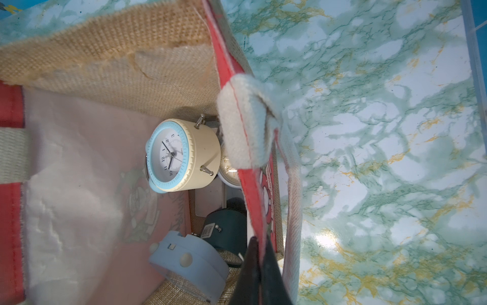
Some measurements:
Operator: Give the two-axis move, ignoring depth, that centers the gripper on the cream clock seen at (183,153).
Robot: 74 mm left; 2 mm up.
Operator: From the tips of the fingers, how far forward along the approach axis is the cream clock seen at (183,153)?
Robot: 103 mm.
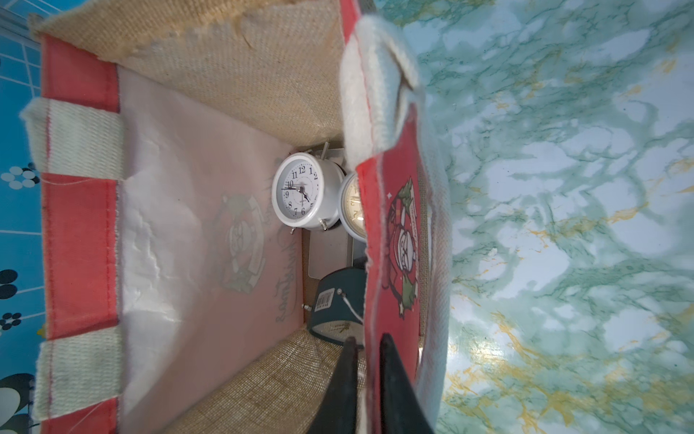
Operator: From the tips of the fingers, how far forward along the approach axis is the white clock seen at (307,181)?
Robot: 208 mm.
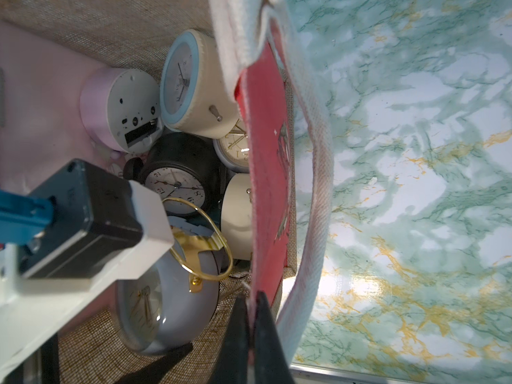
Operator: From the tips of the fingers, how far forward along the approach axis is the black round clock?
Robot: 149 mm.
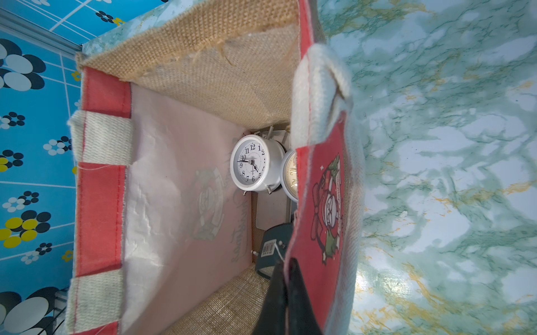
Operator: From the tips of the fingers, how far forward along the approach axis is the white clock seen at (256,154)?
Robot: 201 mm.
